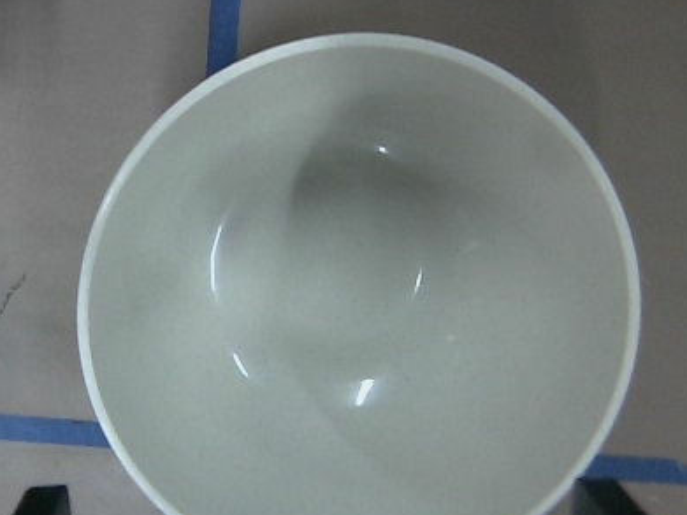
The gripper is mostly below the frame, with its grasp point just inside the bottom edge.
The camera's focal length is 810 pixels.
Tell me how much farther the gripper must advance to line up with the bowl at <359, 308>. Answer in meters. Approx. 0.119 meters.
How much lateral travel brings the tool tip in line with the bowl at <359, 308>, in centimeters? Right 2.4 centimeters.
